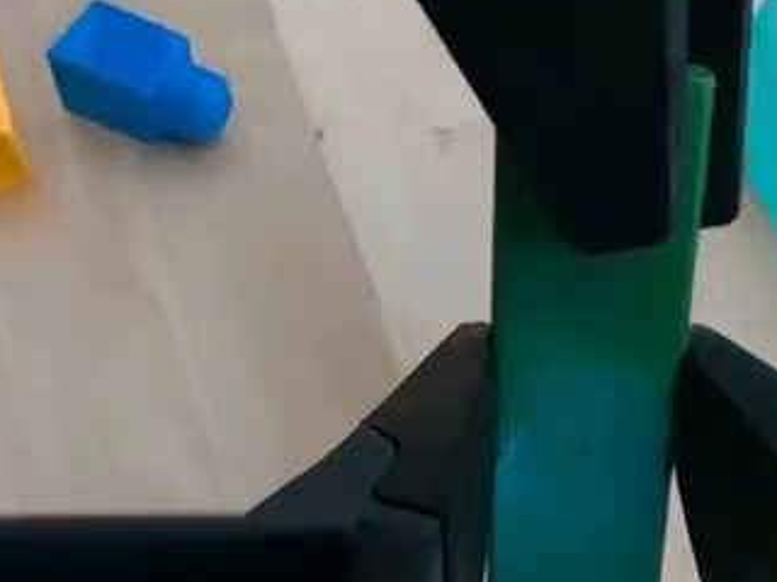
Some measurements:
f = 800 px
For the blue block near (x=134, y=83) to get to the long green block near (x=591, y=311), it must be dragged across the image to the right.
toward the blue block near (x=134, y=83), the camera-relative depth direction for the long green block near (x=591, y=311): farther
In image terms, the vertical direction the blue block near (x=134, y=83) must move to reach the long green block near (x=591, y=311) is down.
